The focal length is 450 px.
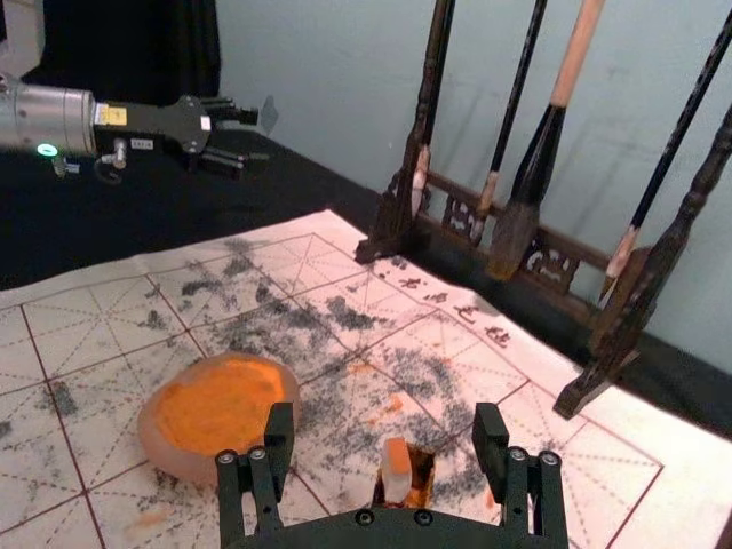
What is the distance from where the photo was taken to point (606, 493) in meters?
0.276

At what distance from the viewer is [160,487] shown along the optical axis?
0.825 ft

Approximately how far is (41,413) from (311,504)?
0.600 ft

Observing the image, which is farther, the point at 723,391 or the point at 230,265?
the point at 230,265

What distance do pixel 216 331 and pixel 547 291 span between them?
0.275 metres

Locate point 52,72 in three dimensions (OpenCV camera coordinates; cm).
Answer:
(-55.8, -36.2, 79.9)

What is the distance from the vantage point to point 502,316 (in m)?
0.425

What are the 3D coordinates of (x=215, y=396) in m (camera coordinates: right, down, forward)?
(-0.097, 0.080, 0.295)

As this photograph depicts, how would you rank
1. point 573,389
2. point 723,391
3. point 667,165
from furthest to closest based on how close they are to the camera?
point 723,391 > point 573,389 > point 667,165

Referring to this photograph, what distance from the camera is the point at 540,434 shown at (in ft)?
1.021

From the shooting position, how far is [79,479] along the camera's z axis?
25.0 centimetres

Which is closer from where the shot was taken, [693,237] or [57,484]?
[57,484]

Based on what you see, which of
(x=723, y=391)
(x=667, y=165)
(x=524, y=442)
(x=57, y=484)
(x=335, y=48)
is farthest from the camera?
(x=335, y=48)

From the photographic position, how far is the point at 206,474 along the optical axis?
24.9cm

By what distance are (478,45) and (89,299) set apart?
1.561 feet

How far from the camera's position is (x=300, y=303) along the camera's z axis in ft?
1.370

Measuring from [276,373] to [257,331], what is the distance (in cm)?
7.0

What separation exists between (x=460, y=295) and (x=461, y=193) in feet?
0.324

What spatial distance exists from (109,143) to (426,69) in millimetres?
287

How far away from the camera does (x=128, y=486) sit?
0.821 feet

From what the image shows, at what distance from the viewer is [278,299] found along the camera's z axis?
0.421m

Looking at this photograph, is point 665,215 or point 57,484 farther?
point 665,215

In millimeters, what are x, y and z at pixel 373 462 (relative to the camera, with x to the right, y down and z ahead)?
(6, 116, 278)
